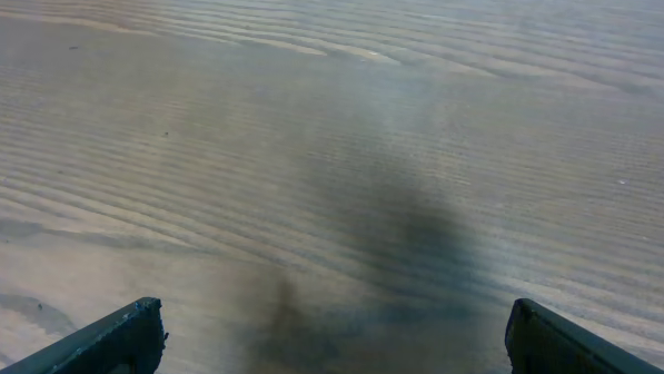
please estimate depth for the surface at (47, 136)
In millimeters, please. Number only. 261
please estimate depth for the surface at (422, 112)
In millimeters, please. Number only. 258
please estimate depth for the surface at (596, 218)
In millimeters, please. Number only. 208
please estimate depth for the surface at (614, 153)
In millimeters, please. Number only. 232
please estimate depth for the surface at (134, 119)
In millimeters, please. Number only. 266
